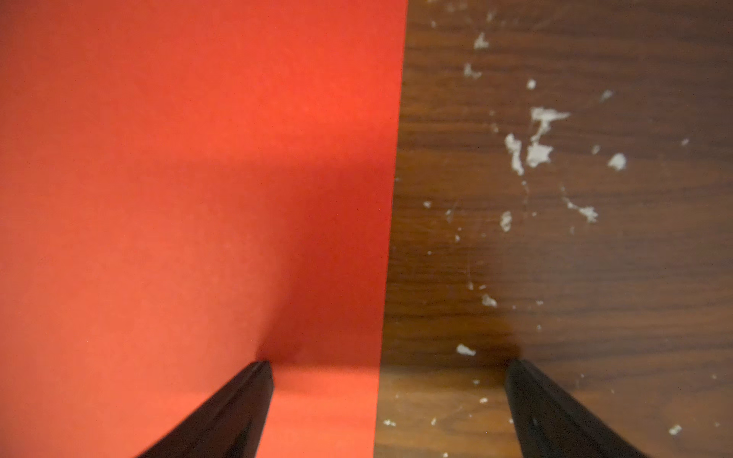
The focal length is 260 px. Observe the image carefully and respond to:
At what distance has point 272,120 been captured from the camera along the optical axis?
0.07m

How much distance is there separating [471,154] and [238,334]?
0.10 metres

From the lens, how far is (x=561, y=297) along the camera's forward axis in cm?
9.0

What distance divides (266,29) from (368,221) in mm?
54

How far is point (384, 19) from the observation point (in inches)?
2.62

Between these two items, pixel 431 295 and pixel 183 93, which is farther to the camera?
pixel 431 295

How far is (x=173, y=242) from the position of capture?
3.18 inches

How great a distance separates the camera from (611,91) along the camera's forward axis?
72mm

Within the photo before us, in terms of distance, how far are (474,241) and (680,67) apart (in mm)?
71

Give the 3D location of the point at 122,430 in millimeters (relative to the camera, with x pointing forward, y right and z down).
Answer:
(102, -101, 74)

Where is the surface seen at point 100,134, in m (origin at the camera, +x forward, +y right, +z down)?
(0.072, -0.078, -0.025)

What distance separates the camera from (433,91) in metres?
0.07

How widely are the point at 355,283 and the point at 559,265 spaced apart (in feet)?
0.23

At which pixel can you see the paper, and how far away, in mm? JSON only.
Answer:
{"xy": [199, 199], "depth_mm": 77}

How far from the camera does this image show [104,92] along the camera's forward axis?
0.07m

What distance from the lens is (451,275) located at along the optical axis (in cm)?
8.7
